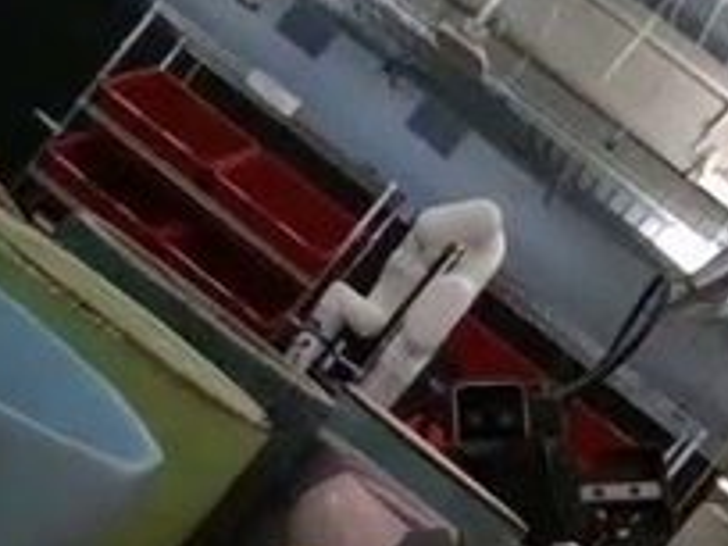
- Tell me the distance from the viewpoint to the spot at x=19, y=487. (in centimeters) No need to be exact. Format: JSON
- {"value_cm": 16}
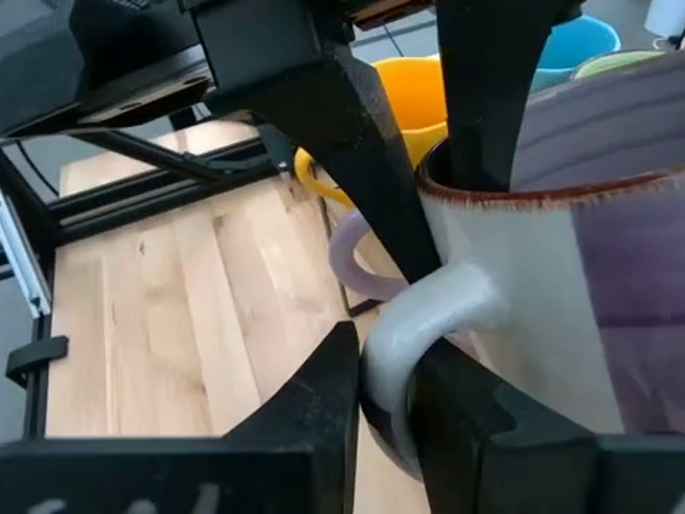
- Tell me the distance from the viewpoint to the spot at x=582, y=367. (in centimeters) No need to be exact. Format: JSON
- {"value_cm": 8}
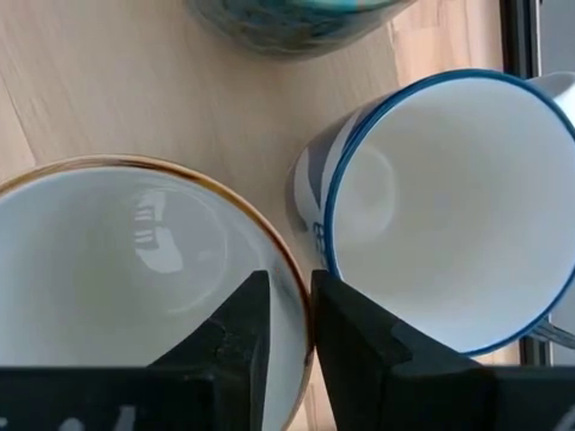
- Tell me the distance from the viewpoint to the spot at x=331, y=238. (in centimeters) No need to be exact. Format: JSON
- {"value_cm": 11}
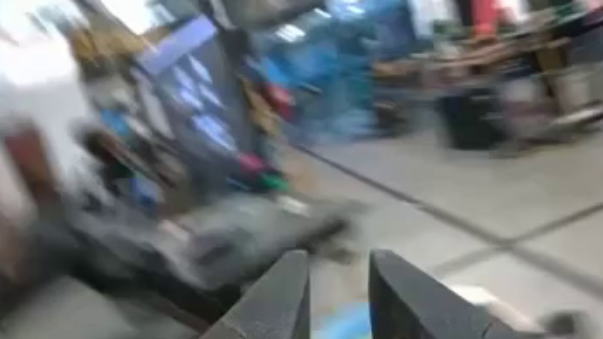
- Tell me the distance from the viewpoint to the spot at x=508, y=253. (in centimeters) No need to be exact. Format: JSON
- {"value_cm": 308}
